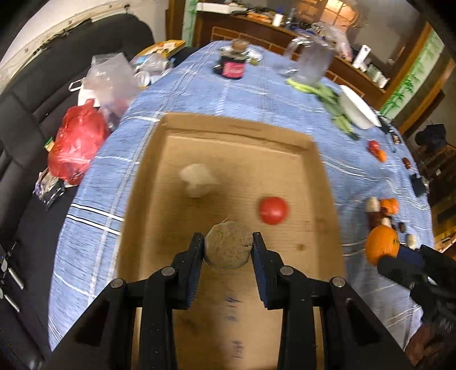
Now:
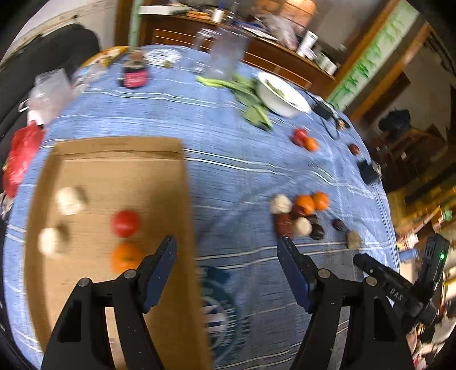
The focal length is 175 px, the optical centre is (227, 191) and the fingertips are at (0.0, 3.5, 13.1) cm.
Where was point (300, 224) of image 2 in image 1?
[385, 223]
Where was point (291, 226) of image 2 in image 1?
[380, 224]
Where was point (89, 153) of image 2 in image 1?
[209, 133]
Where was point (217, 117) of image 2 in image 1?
[316, 121]
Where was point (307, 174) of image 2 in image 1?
[384, 181]
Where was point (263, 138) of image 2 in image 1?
[352, 146]
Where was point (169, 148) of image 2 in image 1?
[300, 142]
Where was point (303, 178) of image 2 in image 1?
[382, 185]
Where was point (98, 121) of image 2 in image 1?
[206, 103]
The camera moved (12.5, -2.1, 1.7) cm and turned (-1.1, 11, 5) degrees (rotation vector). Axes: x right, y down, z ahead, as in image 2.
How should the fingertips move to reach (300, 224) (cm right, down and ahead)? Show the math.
Same point in image 1: (385, 223)
Lens distortion: too large to triangulate
Depth by eye ≈ 23.7 cm
Right of the camera ≈ 10.6 cm
Down from the camera ≈ 4.8 cm
Offset = (right, down, depth) - fingertips = (10.6, 4.8, 23.7) - (0.0, 3.5, 13.1) = (10.6, 1.3, 10.6) cm
Between the fingers? no
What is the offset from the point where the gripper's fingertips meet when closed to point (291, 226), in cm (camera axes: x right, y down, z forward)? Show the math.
Same point in image 1: (380, 224)
Lens distortion: too large to triangulate
Depth by eye ≈ 22.7 cm
Right of the camera ≈ 8.8 cm
Down from the camera ≈ 4.8 cm
Offset = (right, down, depth) - fingertips = (8.8, 4.8, 22.7) - (0.0, 3.5, 13.1) = (8.8, 1.3, 9.6) cm
Between the fingers? no
